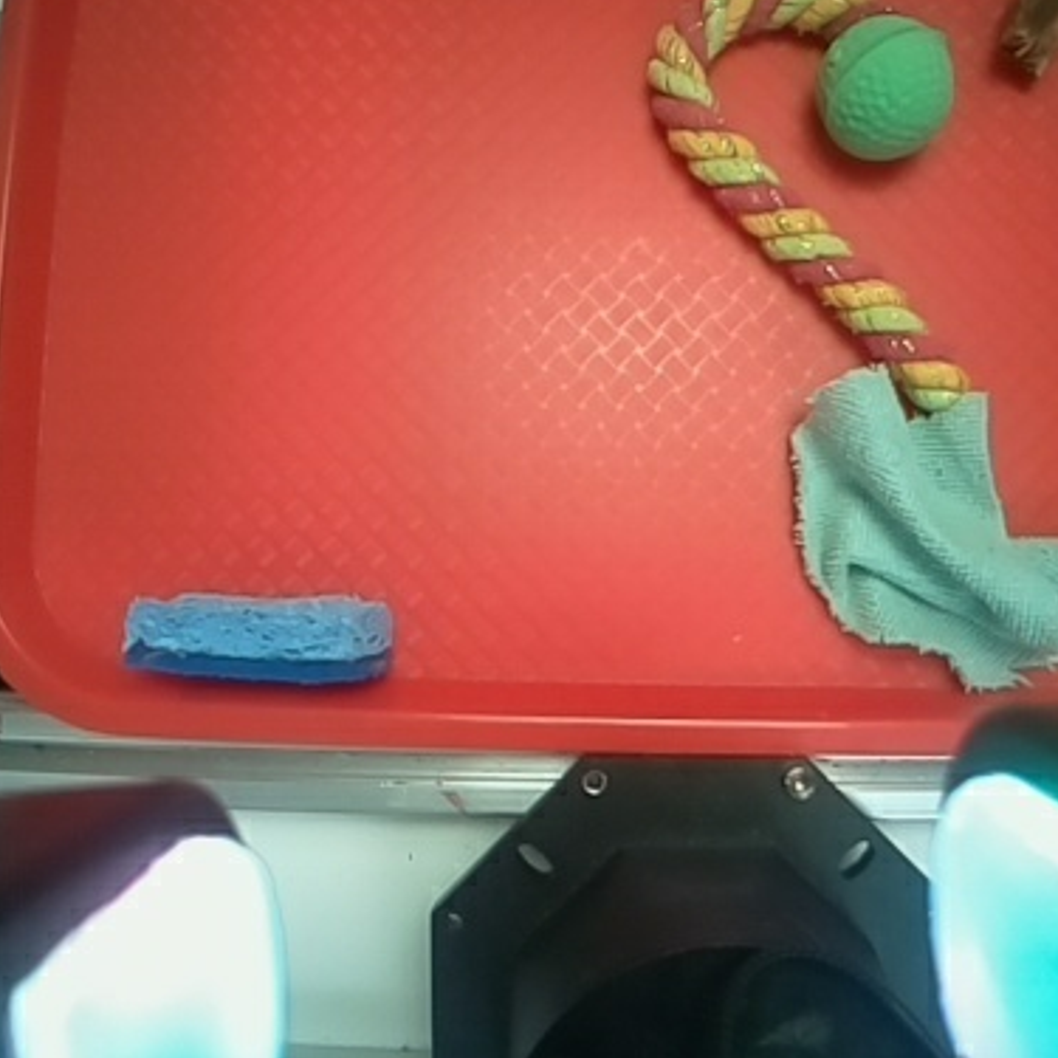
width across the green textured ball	4.1 cm.
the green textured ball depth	26.6 cm.
